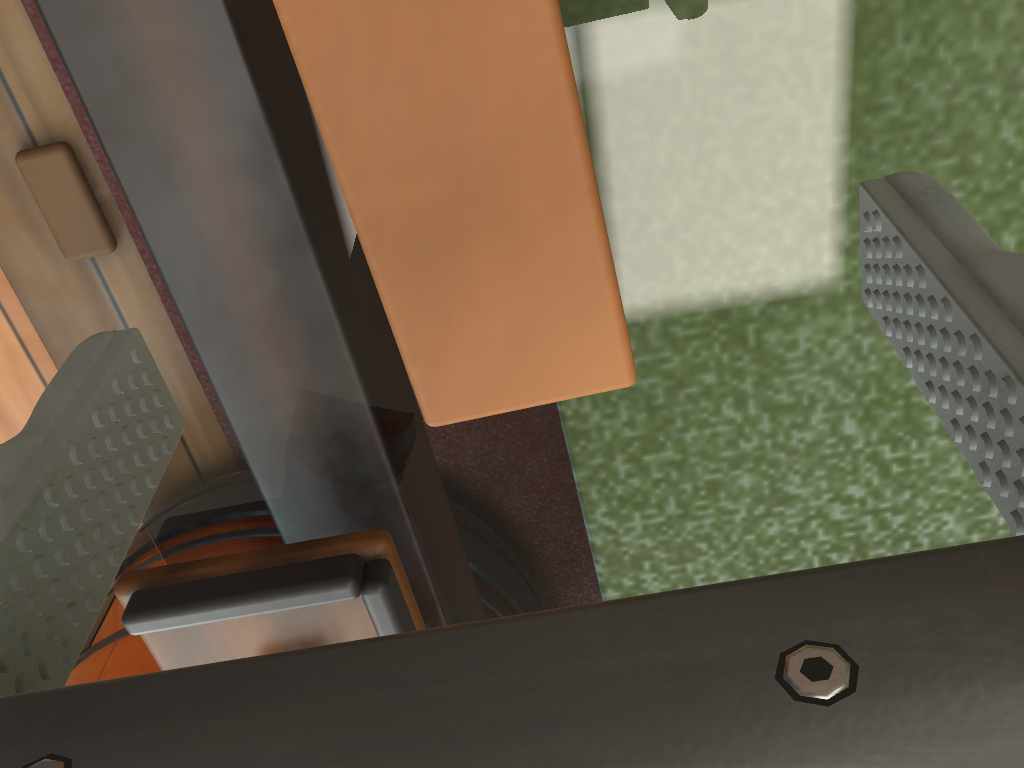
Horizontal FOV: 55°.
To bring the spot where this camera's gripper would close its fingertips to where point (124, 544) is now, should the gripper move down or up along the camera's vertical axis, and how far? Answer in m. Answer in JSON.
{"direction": "down", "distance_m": 0.034}

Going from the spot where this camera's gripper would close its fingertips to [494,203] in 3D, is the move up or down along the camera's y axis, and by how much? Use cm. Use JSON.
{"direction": "up", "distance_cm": 3.2}

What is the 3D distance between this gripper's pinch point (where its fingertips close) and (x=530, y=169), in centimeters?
8.6

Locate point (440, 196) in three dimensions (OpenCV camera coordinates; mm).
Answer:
(-17, -45, 232)

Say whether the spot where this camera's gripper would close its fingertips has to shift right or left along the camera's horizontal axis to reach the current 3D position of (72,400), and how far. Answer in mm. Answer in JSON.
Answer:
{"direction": "left", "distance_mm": 59}

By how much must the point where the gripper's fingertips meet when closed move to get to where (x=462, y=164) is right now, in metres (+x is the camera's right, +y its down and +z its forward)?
(-0.009, -0.040, 0.075)

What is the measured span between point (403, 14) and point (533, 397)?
0.339ft

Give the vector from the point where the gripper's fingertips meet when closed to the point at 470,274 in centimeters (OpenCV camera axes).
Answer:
(-0.8, -1.6, 9.1)

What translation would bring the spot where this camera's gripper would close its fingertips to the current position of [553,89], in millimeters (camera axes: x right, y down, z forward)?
(12, -55, 66)

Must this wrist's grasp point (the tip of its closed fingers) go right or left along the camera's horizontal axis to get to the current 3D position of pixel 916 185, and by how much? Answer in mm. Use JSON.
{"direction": "right", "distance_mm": 58}

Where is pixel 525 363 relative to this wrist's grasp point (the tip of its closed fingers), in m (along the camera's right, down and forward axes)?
(0.006, 0.006, 0.105)

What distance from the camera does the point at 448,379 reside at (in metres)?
0.26

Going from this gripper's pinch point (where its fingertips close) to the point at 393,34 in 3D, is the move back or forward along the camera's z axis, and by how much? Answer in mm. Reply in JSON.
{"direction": "forward", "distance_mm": 59}

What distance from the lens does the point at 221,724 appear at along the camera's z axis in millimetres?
65

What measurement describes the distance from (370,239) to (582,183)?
5.3 cm

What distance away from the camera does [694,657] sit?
61 millimetres

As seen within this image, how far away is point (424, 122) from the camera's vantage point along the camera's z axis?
0.22 meters

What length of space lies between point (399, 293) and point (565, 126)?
0.194ft

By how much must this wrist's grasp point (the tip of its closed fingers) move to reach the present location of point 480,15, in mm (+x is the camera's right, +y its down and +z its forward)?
(-5, -68, 57)

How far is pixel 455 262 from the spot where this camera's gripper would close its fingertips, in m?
0.09
